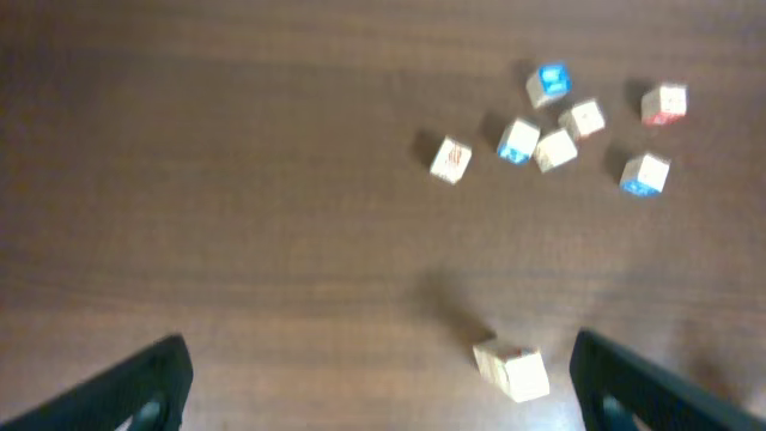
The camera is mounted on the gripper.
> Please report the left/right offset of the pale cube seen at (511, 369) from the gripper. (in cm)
right: 10.3 cm
